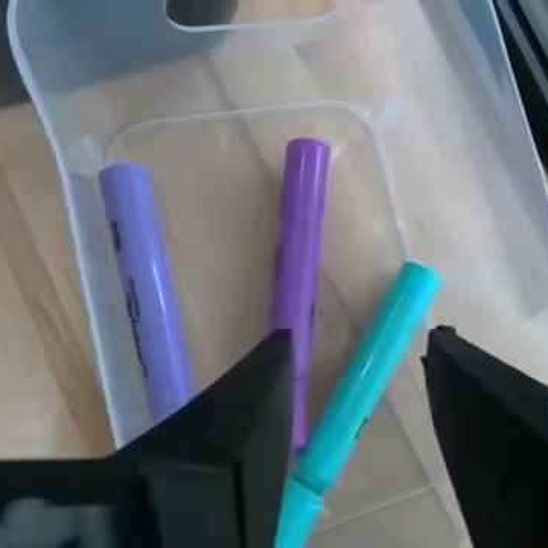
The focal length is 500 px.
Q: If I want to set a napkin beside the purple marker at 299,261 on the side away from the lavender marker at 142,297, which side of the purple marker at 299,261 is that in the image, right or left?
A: right
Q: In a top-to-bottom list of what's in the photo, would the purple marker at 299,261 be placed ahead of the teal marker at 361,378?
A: yes
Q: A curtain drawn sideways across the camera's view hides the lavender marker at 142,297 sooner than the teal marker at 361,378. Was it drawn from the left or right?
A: left
